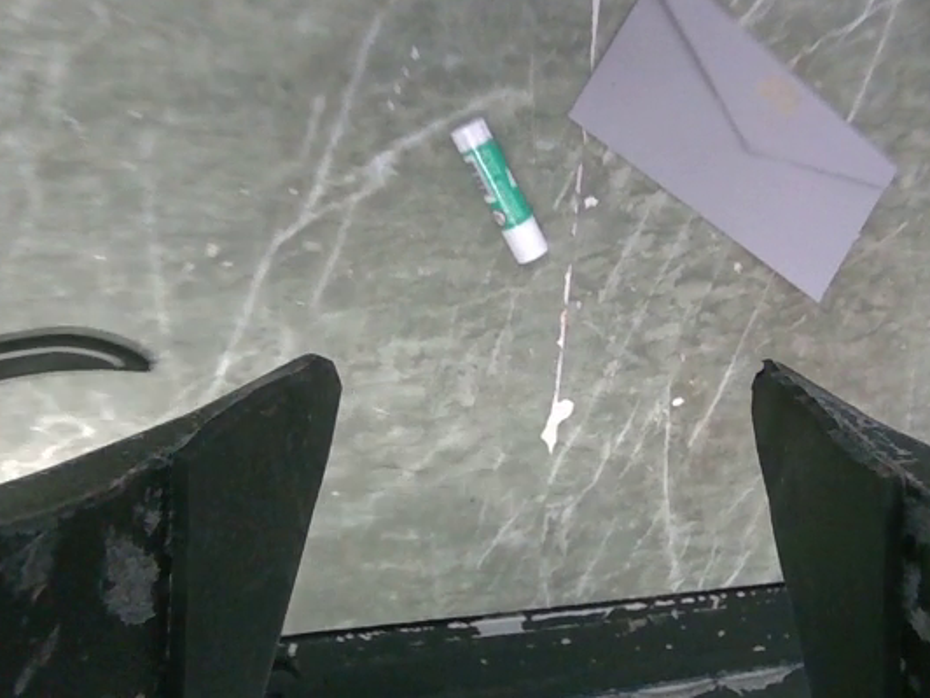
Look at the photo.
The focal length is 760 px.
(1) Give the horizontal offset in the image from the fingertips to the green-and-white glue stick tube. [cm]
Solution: 4.8 cm to the left
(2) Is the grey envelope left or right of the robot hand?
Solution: right
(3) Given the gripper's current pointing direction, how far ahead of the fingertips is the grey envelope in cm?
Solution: 29.5 cm
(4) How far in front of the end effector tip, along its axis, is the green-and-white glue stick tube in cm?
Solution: 23.0 cm
